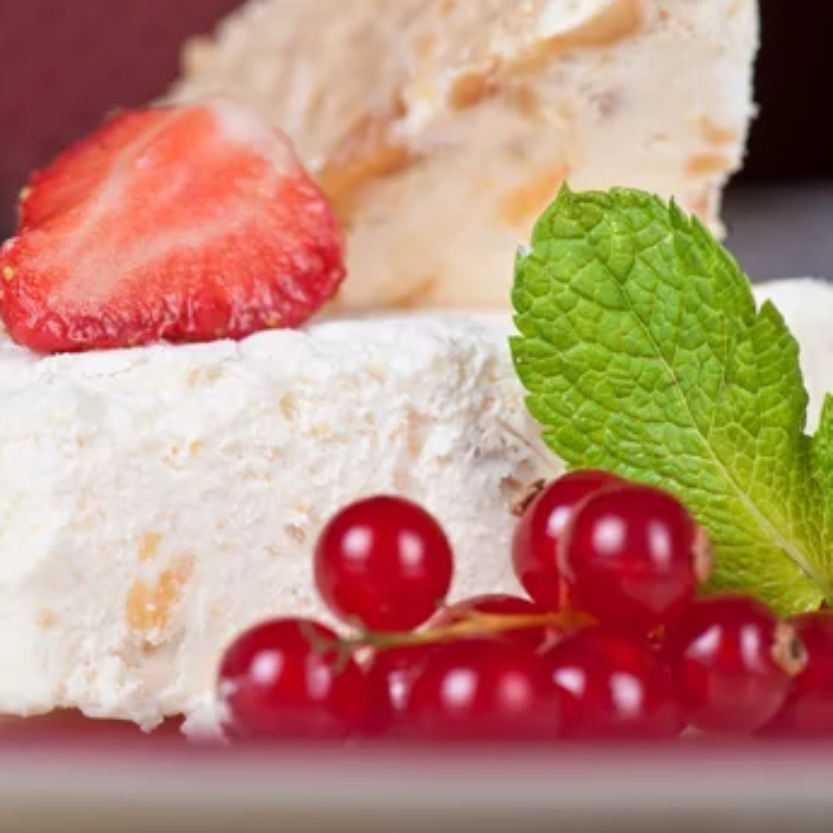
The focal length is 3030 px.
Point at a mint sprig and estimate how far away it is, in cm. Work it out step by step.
Pixel: (672, 382)
Endpoints: (551, 208), (826, 595)
Apparent size = sqrt((826 - 551)^2 + (595 - 208)^2) = 475 px
Physical size: about 3.1 cm
Distance = focal length * physical size / apparent size = 3030 * 3.1 / 475 = 19.8 cm
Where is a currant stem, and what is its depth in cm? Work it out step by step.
Pixel: (464, 631)
Endpoints: (344, 643), (590, 619)
Apparent size = sqrt((590 - 344)^2 + (643 - 619)^2) = 247 px
Physical size: about 1.5 cm
Distance = focal length * physical size / apparent size = 3030 * 1.5 / 247 = 18.4 cm
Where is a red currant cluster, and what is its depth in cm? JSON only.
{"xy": [551, 641], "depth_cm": 18.0}
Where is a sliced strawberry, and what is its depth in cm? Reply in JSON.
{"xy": [170, 235], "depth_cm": 21.0}
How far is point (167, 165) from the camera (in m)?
0.21
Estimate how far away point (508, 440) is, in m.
0.21
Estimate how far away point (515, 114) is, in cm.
22.3
